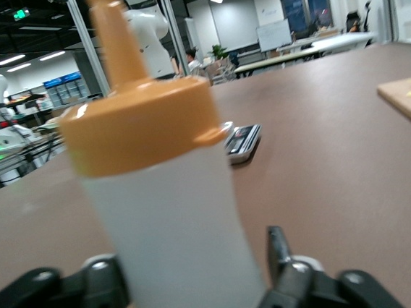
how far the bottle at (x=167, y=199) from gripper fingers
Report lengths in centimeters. The gap between the jaw tips and the bottle at (x=167, y=199) is about 9.4 centimeters.
